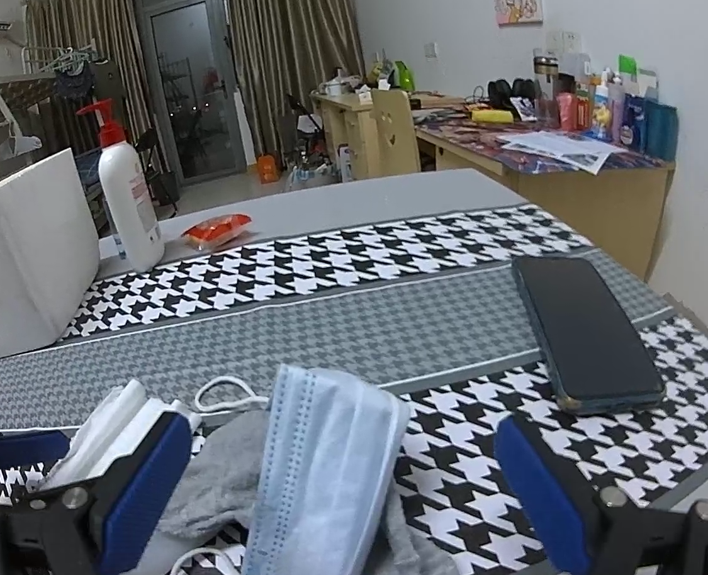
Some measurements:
Say the depth of the blue mask at pixel 323,483. Report lengths in centimetres. Roughly is fine.
Answer:
12 cm.
Say the depth of the dark phone at pixel 586,332. Report lengths in centimetres. Roughly is fine.
Answer:
22 cm.
Say the depth of the pump bottle at pixel 128,200. Report lengths in centimetres. Roughly is fine.
Answer:
35 cm.
Say the depth of the sock at pixel 216,477. Report lengths in centimetres. Roughly is fine.
Answer:
15 cm.
Say the depth of the white mask at pixel 109,439. Report lengths in centimetres. Roughly is fine.
Answer:
18 cm.
Say the depth of the spot at 294,11. Report lengths in centimetres. Roughly is fine.
Answer:
296 cm.
Which lies at the greater depth: the spot at 240,134 or the red packet at pixel 216,231?
Answer:
The spot at 240,134.
